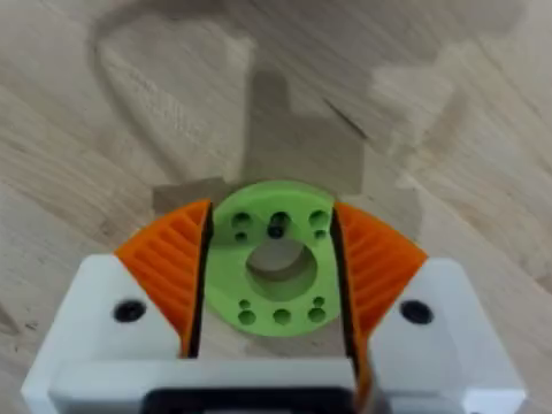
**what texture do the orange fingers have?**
ridged, with parallel ribs

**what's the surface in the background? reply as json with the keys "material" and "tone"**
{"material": "wood", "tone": "light"}

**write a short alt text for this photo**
a robot gripper with orange fingers holds a round green part with holes in it above a wooden surface.

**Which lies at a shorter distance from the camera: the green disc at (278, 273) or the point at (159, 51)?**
The point at (159, 51)

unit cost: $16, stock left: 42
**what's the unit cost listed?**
$16

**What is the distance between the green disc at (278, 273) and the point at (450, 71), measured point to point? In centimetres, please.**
13.9 cm

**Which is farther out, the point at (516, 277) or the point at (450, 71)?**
The point at (516, 277)

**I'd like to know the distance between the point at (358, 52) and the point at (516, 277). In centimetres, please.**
16.5 cm

